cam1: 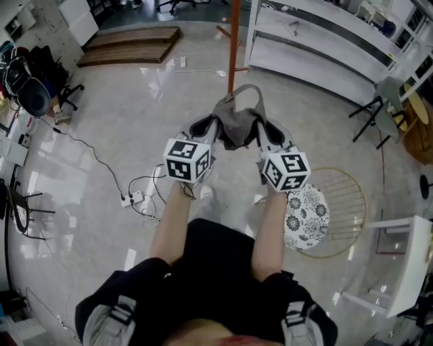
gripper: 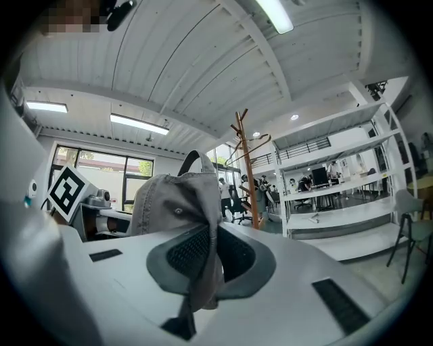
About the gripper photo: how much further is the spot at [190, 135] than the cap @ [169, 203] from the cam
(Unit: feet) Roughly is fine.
9 feet
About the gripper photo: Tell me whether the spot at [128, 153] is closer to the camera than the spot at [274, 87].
nope
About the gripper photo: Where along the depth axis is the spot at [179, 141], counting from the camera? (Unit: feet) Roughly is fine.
10 feet
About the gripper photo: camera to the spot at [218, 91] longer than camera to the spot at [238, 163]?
nope
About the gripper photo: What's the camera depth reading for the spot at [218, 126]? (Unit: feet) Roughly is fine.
8 feet
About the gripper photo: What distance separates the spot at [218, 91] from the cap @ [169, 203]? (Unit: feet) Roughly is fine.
7 feet
